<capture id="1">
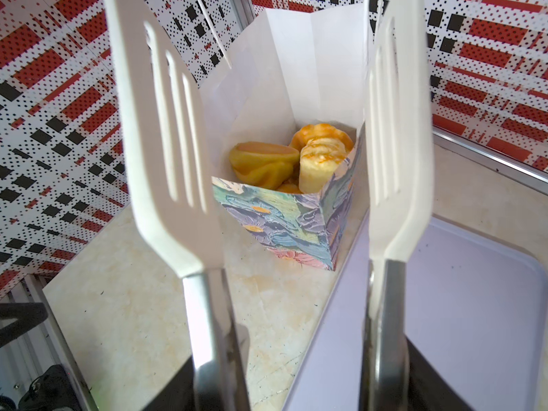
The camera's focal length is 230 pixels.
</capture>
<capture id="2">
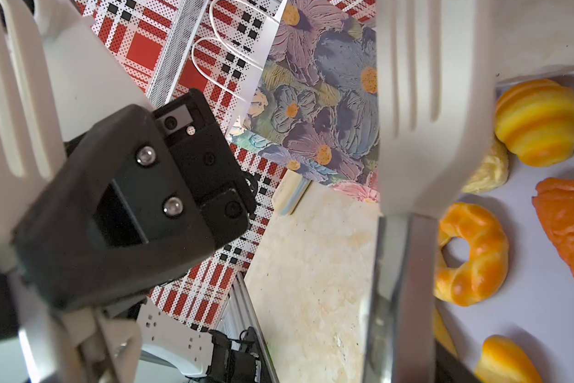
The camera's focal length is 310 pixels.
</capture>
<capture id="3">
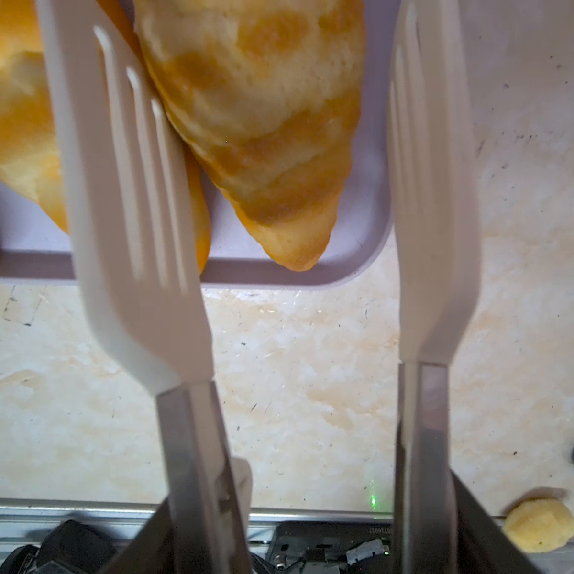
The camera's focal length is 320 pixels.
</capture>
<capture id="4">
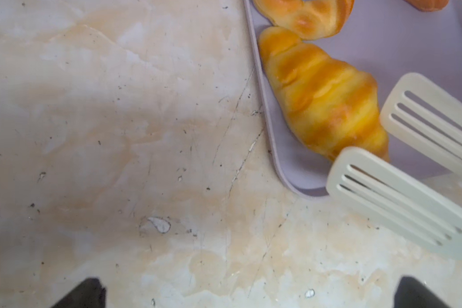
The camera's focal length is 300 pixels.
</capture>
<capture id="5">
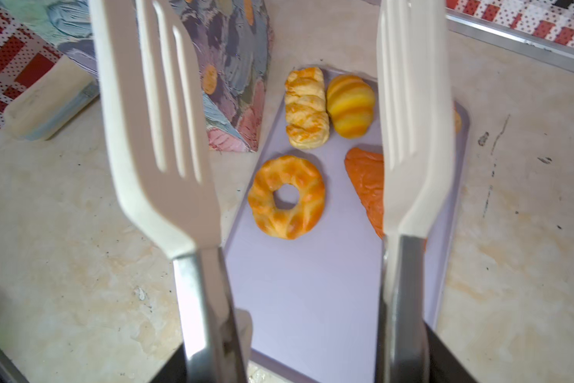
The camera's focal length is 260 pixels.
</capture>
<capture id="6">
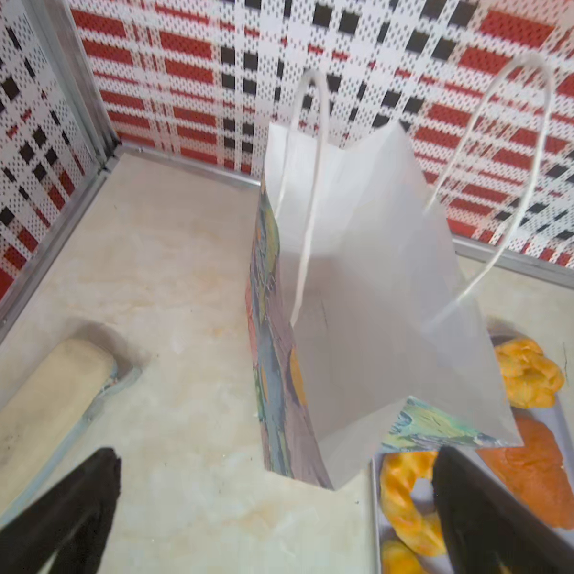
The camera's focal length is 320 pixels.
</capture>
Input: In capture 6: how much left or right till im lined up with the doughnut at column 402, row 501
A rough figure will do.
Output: right by 14 cm
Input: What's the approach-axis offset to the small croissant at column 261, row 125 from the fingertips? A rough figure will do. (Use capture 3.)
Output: 4 cm
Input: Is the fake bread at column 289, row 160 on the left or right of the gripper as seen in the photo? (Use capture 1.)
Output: left
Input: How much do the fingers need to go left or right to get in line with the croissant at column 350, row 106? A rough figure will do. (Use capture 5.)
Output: right by 6 cm
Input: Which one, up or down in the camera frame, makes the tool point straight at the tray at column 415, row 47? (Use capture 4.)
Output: up
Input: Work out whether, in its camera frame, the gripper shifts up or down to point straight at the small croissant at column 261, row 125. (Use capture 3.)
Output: up
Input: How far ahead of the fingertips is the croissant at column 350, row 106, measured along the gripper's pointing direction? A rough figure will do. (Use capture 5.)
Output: 28 cm
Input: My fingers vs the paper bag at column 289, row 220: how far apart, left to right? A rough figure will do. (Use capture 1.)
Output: left by 1 cm
